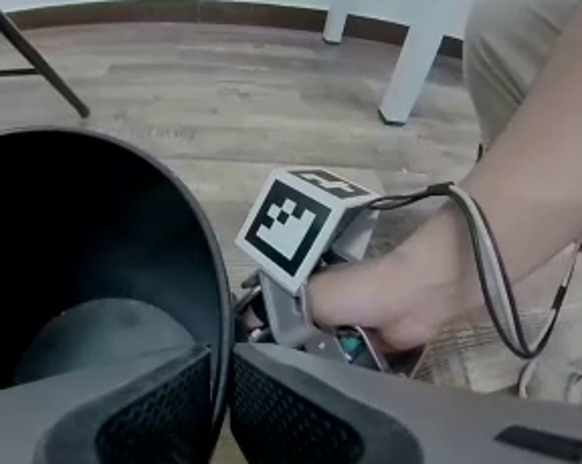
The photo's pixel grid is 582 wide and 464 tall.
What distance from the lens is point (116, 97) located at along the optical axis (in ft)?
1.857

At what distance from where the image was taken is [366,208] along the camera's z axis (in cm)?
23.6

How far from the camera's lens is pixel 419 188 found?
0.581 m

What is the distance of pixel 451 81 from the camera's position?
3.269 ft

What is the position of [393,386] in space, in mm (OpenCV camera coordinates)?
(29, 42, 82)

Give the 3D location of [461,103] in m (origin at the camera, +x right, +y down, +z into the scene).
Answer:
(0.552, -0.384, 0.890)

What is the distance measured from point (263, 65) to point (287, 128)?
301mm

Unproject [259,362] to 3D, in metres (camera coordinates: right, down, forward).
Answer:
(-0.009, 0.043, 0.098)

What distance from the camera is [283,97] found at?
682mm

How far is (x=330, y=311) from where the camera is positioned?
203 millimetres

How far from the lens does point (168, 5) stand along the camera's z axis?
33.48 inches

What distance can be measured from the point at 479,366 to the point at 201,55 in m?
0.927

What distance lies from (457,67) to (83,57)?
4.519 feet

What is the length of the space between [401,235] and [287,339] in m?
0.352

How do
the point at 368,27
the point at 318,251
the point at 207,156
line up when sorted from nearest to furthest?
the point at 318,251 < the point at 207,156 < the point at 368,27

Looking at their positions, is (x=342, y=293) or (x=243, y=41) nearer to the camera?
(x=342, y=293)

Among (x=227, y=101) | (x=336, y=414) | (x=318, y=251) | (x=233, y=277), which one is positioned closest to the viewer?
(x=336, y=414)

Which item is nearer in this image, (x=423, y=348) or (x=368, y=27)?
(x=423, y=348)

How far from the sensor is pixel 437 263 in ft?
0.614

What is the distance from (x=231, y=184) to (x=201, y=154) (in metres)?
0.091

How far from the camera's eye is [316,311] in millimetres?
205

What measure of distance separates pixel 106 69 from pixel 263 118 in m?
0.462

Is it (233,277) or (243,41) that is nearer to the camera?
(233,277)
